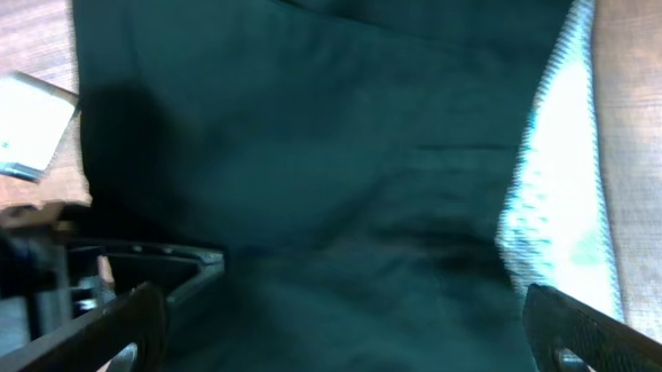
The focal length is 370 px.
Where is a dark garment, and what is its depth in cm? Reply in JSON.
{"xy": [307, 87], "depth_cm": 21.0}
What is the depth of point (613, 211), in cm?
19.0
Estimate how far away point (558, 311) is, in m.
0.082
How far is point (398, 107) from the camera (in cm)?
20.1
